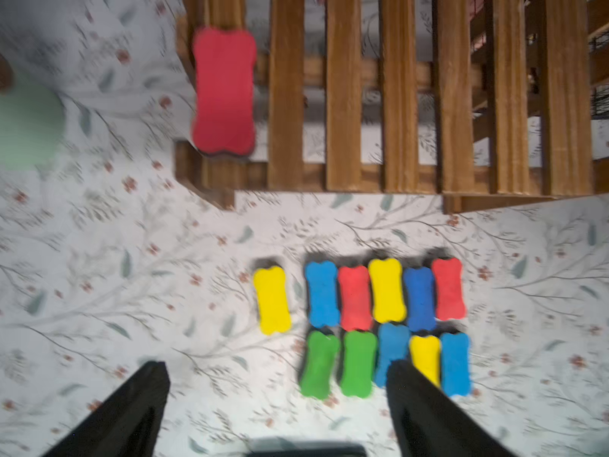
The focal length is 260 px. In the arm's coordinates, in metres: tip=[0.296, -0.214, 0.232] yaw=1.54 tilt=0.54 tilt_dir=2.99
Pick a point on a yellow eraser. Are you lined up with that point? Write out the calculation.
Yellow eraser: pixel (269, 280)
Going straight down, the gripper lands at: (260, 287)
Offset right in the image: about 0.010 m
Offset up in the image: about 0.008 m
Image right, in the arm's axes = (cos(yaw), sin(yaw)) = (cos(1.54), sin(1.54)) = (0.031, 1.000)
Image up, in the arm's axes = (-sin(yaw), cos(yaw)) = (-1.000, 0.031)
Move = offset right * image right + offset up * image up = 0.010 * (0.031, 1.000) + 0.008 * (-1.000, 0.031) = (-0.008, 0.010) m
New position = tip + move = (0.296, -0.214) + (-0.008, 0.010) = (0.288, -0.204) m
Distance to move = sqrt((-0.008)^2 + 0.010^2) = 0.013 m
Lined up (within 0.02 m)? 0.013 < 0.02, so yes
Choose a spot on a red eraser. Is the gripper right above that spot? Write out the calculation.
Red eraser: pixel (223, 129)
Going straight down, the gripper lands at: (260, 287)
Offset right in the image: about -0.025 m
Offset up in the image: about 0.108 m
Image right, in the arm's axes = (cos(yaw), sin(yaw)) = (cos(1.54), sin(1.54)) = (0.031, 1.000)
Image up, in the arm's axes = (-sin(yaw), cos(yaw)) = (-1.000, 0.031)
Move = offset right * image right + offset up * image up = -0.025 * (0.031, 1.000) + 0.108 * (-1.000, 0.031) = (-0.109, -0.022) m
New position = tip + move = (0.296, -0.214) + (-0.109, -0.022) = (0.187, -0.236) m
Distance to move = sqrt((-0.109)^2 + (-0.022)^2) = 0.111 m
Lined up (within 0.02 m)? 0.111 >= 0.02, so no
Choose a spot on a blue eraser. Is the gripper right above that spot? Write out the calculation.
Blue eraser: pixel (320, 273)
Going straight down, the gripper lands at: (260, 287)
Offset right in the image: about 0.070 m
Offset up in the image: about 0.014 m
Image right, in the arm's axes = (cos(yaw), sin(yaw)) = (cos(1.54), sin(1.54)) = (0.031, 1.000)
Image up, in the arm's axes = (-sin(yaw), cos(yaw)) = (-1.000, 0.031)
Move = offset right * image right + offset up * image up = 0.070 * (0.031, 1.000) + 0.014 * (-1.000, 0.031) = (-0.012, 0.070) m
New position = tip + move = (0.296, -0.214) + (-0.012, 0.070) = (0.284, -0.144) m
Distance to move = sqrt((-0.012)^2 + 0.070^2) = 0.071 m
Lined up (within 0.02 m)? 0.071 >= 0.02, so no
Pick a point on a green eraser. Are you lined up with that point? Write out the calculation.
Green eraser: pixel (322, 345)
Going straight down, the gripper lands at: (260, 287)
Offset right in the image: about 0.072 m
Offset up in the image: about -0.063 m
Image right, in the arm's axes = (cos(yaw), sin(yaw)) = (cos(1.54), sin(1.54)) = (0.031, 1.000)
Image up, in the arm's axes = (-sin(yaw), cos(yaw)) = (-1.000, 0.031)
Move = offset right * image right + offset up * image up = 0.072 * (0.031, 1.000) + (-0.063) * (-1.000, 0.031) = (0.065, 0.070) m
New position = tip + move = (0.296, -0.214) + (0.065, 0.070) = (0.361, -0.144) m
Distance to move = sqrt(0.065^2 + 0.070^2) = 0.096 m
Lined up (within 0.02 m)? 0.096 >= 0.02, so no
